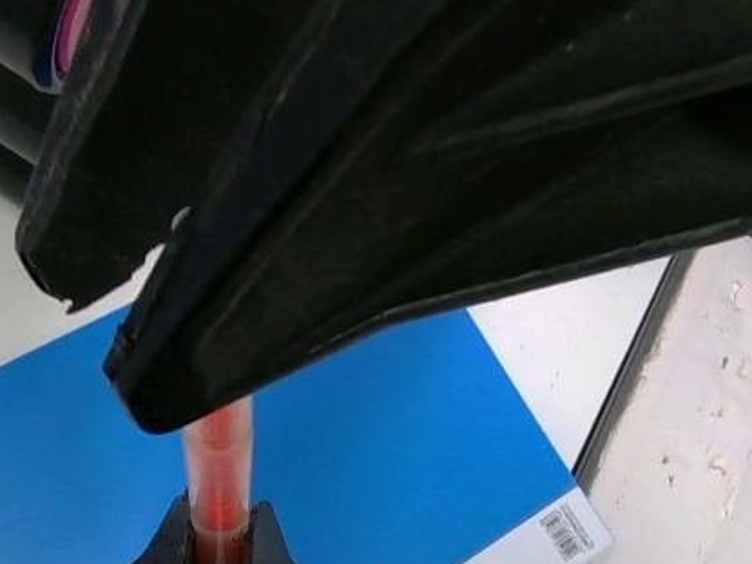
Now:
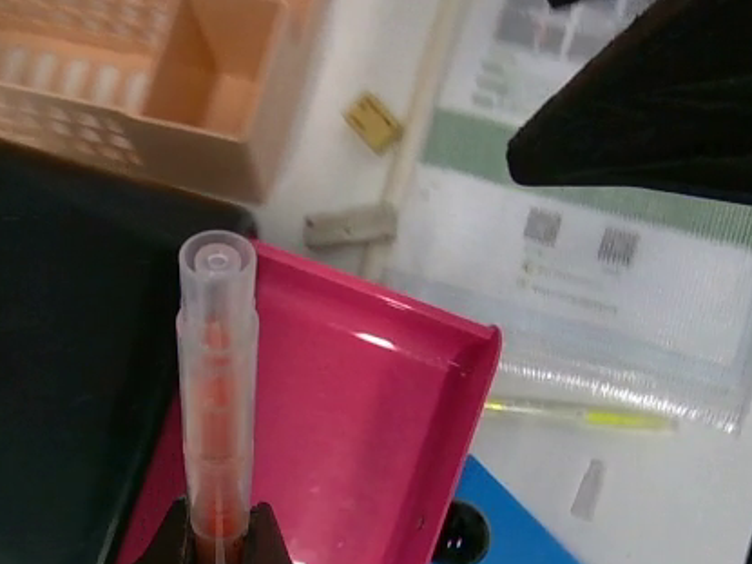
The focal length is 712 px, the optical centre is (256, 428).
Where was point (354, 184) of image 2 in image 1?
out of view
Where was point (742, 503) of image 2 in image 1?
[622, 326]
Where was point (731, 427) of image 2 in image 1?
hidden
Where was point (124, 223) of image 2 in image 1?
out of view
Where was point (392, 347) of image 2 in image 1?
out of view
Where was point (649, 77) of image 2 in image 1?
moved
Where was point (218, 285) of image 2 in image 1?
moved
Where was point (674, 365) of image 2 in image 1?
hidden
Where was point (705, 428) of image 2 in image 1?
hidden
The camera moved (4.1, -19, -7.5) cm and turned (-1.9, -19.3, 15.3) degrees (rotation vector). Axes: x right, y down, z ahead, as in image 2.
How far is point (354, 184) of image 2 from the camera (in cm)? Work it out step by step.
In image 1: out of view, so can't triangulate
Estimated depth ~ 44.9 cm
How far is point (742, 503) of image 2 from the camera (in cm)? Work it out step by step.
In image 1: (622, 326)
Lens distortion: small
Corrected for the turn = (622, 326) rotated by (1.9, 19.3, -15.3) degrees = (946, 111)
Parallax in y = 111 - 503 = -392 px
Pixels from centre = 111 - 428 = -317 px
Depth = (focal length * move down - pixels from centre * move ahead) / parallax = (712 * (-19) - (-317) * (-7.5)) / (-392) = (-13528 - 2377.5) / (-392) = -15905.5 / (-392) = 40.6 cm
